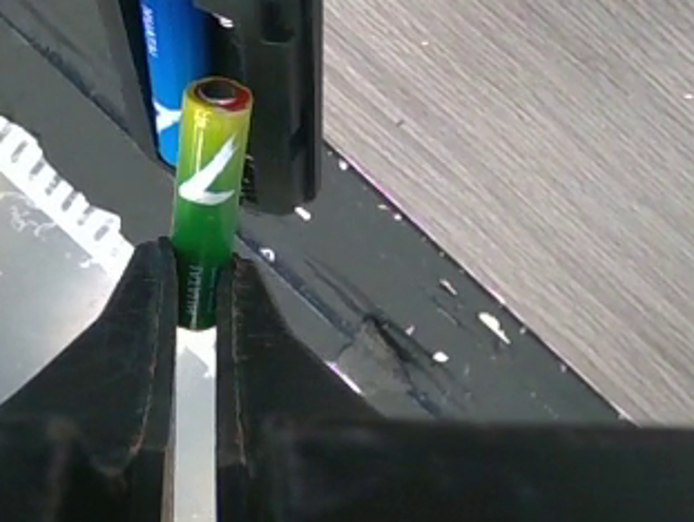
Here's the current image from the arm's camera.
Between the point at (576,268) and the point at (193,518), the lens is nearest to the point at (193,518).
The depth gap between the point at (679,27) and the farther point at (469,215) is 5 cm.
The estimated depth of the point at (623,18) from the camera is 31 cm.
